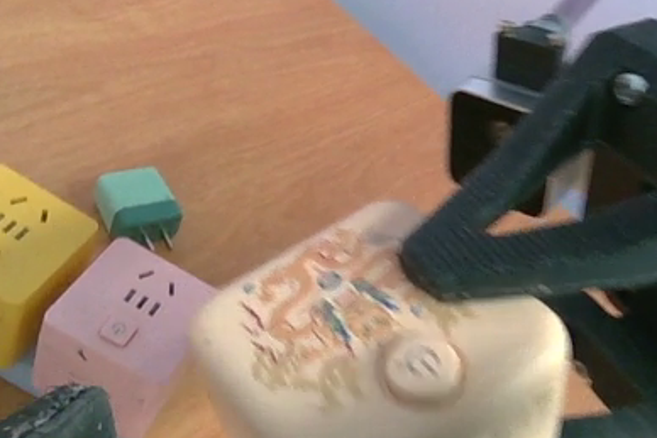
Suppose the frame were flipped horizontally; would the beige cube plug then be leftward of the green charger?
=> Yes.
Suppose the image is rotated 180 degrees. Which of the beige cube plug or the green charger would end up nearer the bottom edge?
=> The green charger.
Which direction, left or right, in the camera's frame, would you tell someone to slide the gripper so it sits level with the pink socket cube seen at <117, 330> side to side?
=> Left.
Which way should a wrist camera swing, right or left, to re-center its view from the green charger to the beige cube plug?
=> Right.
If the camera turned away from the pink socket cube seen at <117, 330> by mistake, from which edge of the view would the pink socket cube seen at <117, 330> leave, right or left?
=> Left.
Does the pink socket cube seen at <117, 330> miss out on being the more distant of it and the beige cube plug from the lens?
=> No.
